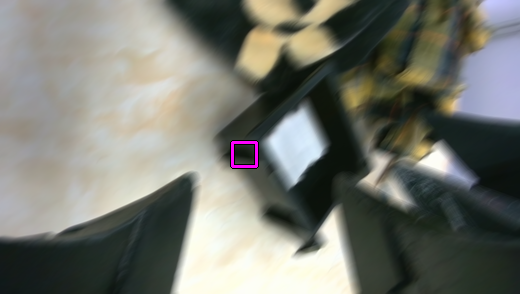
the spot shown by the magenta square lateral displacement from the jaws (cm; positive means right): -1.8
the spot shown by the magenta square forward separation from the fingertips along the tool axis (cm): 6.3
